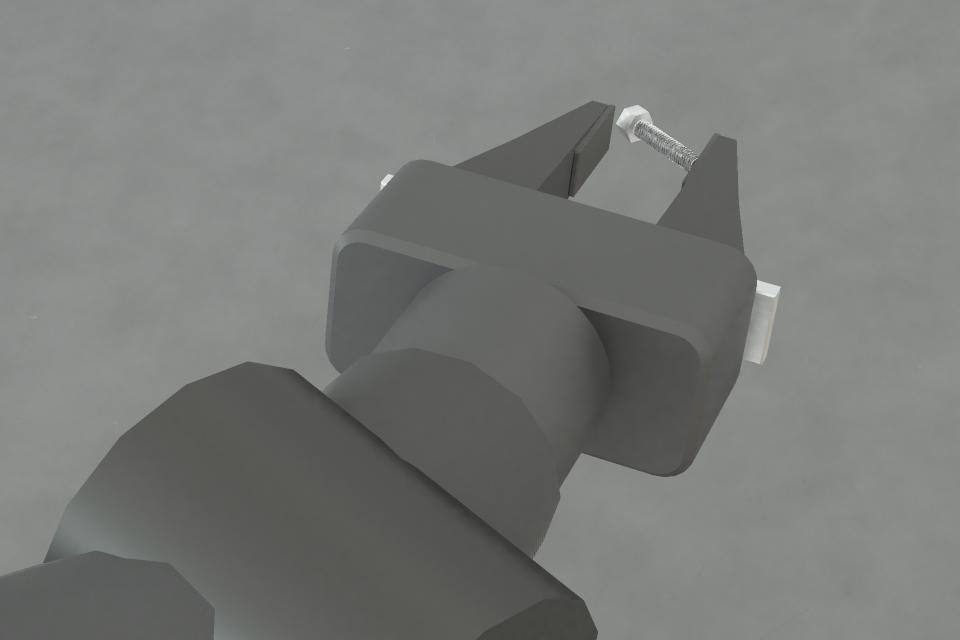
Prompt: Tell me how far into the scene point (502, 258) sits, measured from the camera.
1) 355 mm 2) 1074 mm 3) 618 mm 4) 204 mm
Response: 3

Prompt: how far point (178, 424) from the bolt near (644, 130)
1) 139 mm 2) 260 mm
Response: 2

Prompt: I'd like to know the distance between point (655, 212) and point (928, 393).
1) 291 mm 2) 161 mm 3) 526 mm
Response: 1

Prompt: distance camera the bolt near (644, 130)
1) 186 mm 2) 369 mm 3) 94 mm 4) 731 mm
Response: 4

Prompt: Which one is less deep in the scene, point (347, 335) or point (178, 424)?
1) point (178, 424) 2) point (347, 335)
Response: 1

